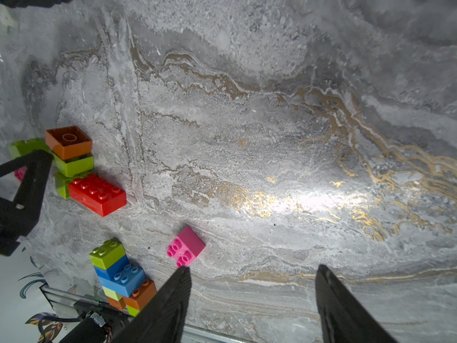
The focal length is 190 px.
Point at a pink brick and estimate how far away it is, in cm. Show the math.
Location: (186, 245)
Opposite edges: (175, 258), (197, 236)
Apparent size = √((197 - 175)² + (258 - 236)²) = 31 px
Actual size ≈ 3.5 cm
Distance = focal length · actual size / apparent size = 190 · 3.5 / 31 = 21.5 cm
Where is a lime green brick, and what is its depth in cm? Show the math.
Location: (105, 255)
Opposite edges: (100, 246), (114, 263)
Apparent size = √((114 - 100)² + (263 - 246)²) = 22 px
Actual size ≈ 3.2 cm
Distance = focal length · actual size / apparent size = 190 · 3.2 / 22 = 27.6 cm
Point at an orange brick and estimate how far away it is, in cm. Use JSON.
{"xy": [141, 295], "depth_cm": 28.2}
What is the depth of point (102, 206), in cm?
23.2
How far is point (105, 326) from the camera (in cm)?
40.3
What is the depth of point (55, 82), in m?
0.240
